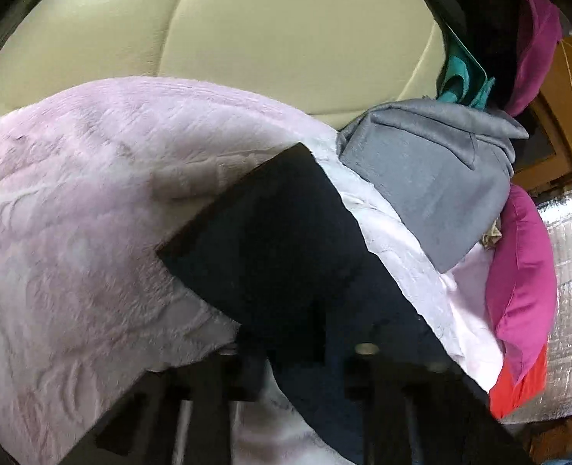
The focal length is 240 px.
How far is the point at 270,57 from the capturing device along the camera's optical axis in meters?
0.130

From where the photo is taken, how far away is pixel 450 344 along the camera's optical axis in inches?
10.80

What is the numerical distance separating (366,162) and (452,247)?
191 millimetres

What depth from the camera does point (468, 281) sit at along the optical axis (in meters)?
0.329

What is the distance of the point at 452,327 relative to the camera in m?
0.307

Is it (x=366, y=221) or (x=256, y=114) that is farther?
(x=366, y=221)

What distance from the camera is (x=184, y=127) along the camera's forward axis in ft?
0.376

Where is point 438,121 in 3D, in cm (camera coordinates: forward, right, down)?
(22.2, 18.3, -13.8)

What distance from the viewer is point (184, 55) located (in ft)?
0.327

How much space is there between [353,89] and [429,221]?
17.6 cm

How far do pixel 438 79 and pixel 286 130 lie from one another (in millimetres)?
234

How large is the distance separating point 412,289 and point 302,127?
0.667 feet

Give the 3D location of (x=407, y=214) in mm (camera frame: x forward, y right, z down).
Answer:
(240, 136, -21)

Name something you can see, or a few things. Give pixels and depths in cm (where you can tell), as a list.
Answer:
- navy jacket (263, 242)
- pale pink fleece blanket (82, 210)
- grey garment (429, 188): 23.8 cm

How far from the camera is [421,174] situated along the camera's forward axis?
23.1cm

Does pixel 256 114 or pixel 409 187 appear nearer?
pixel 256 114

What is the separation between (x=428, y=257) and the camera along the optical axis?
27.1 centimetres
